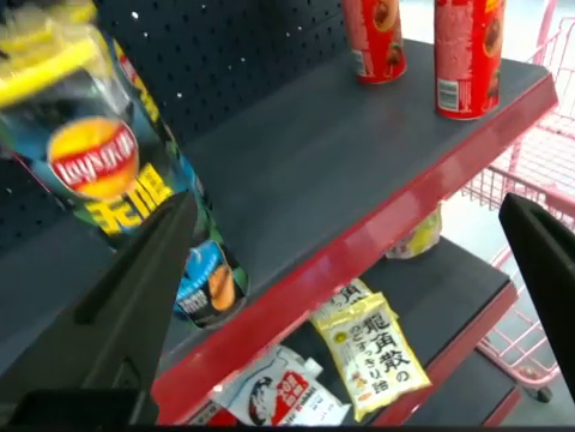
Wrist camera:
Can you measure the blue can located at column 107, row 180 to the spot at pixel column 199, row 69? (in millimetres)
356 millimeters

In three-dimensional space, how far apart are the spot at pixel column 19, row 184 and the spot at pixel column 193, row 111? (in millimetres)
220 millimeters

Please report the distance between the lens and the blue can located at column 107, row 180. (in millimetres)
223 millimeters

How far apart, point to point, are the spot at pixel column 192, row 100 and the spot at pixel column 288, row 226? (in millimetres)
272 millimeters

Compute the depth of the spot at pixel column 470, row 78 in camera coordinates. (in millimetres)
374 millimeters

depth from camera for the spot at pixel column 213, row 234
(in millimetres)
293 millimeters

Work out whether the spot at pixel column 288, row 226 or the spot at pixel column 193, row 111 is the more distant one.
The spot at pixel column 193, row 111

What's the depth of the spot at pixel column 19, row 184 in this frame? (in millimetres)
484 millimeters

